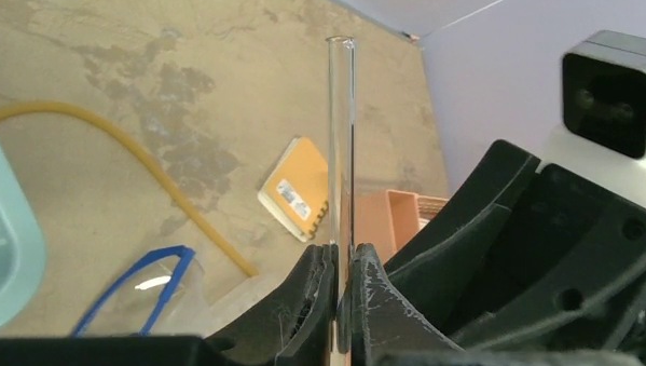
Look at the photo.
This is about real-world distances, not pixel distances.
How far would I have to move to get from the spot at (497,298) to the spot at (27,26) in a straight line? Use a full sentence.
A straight line from the spot at (497,298) to the spot at (27,26) would be 15.2 inches long.

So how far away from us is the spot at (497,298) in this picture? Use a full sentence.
The distance between the lens and the spot at (497,298) is 7.2 inches.

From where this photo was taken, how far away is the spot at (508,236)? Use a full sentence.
In camera coordinates, the spot at (508,236) has a depth of 7.4 inches.

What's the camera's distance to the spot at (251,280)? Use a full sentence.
The camera's distance to the spot at (251,280) comes out to 18.3 inches.

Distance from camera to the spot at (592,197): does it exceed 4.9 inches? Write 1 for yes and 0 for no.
1

